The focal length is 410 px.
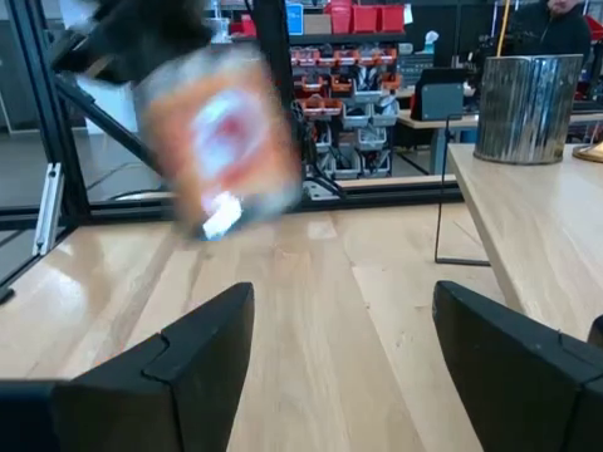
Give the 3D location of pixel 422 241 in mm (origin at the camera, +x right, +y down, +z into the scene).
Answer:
(169, 22, 569)

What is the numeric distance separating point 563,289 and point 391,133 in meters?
2.152

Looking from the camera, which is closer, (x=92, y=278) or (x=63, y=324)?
(x=63, y=324)

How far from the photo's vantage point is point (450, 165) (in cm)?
39.5

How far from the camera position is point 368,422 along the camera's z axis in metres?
0.287

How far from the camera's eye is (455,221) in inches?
24.58

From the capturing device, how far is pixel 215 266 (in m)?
0.522

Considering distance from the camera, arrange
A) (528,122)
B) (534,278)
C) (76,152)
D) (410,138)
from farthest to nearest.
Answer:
(410,138) → (76,152) → (528,122) → (534,278)

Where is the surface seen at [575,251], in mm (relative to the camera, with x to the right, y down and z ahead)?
(133, 12, 195)

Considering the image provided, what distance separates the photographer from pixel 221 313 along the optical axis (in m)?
0.084

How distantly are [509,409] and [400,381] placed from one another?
26.9cm

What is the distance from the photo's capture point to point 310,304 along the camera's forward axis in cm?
43.1

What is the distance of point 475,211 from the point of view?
262 mm

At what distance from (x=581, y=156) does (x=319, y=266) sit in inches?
11.61

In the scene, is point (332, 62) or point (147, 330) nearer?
point (147, 330)

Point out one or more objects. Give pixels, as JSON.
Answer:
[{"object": "carried tin", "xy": [219, 138]}]

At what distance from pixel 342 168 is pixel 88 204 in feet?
5.692

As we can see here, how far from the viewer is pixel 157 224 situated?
26.84 inches
